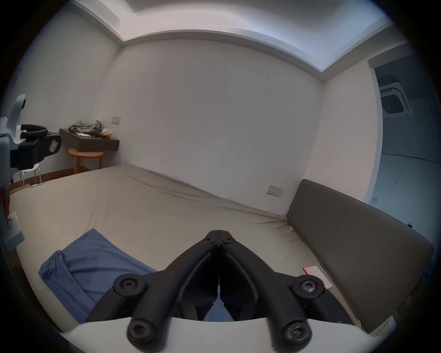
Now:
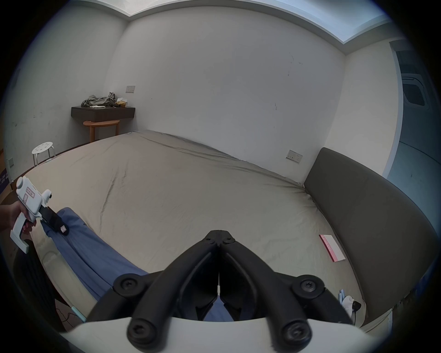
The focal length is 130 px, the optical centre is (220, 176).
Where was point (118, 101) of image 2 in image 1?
[103, 132]
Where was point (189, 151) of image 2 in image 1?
[170, 191]
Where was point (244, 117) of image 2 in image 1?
[224, 155]
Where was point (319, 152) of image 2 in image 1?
[300, 184]
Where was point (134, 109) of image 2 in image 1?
[118, 141]
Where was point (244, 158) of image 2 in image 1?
[224, 196]
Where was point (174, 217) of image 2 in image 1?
[154, 264]
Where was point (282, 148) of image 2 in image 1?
[263, 184]
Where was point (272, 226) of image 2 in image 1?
hidden
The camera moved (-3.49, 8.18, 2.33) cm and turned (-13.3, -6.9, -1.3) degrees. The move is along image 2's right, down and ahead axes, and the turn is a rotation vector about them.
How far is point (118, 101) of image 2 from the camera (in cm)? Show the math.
Same point in image 1: (103, 132)
Lens distortion: too large to triangulate
Depth ~ 109.8 cm
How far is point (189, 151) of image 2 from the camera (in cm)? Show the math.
Same point in image 1: (170, 191)
Lens distortion: small
Corrected for the turn = (170, 191) rotated by (13.3, 6.9, 1.3) degrees = (187, 160)
Disparity in y = 160 - 151 = 9 px, too small to triangulate
Depth ~ 111.2 cm
